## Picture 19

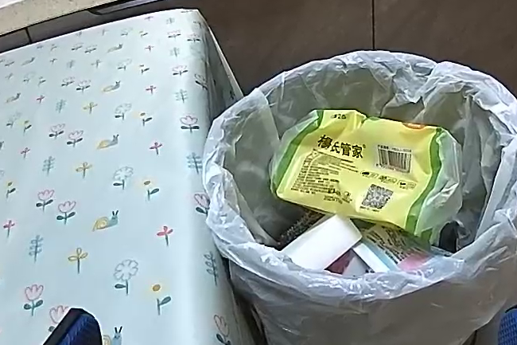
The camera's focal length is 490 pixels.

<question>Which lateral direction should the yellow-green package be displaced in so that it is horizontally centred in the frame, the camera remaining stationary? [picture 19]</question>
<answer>left</answer>
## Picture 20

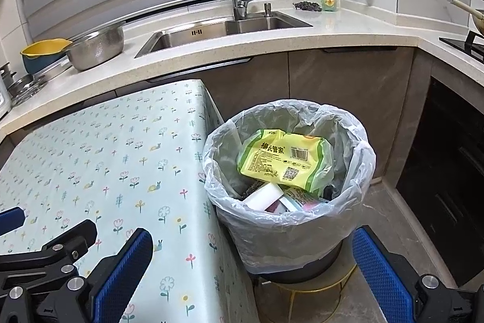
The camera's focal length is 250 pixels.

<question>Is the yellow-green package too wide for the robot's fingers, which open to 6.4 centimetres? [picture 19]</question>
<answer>Yes.</answer>
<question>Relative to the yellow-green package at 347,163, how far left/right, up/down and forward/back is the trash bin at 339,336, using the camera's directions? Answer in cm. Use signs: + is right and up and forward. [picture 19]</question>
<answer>-1.5, -11.6, -11.0</answer>
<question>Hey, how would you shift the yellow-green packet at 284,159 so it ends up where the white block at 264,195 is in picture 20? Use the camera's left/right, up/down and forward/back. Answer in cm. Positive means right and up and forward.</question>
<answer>-3.3, -6.1, 0.9</answer>
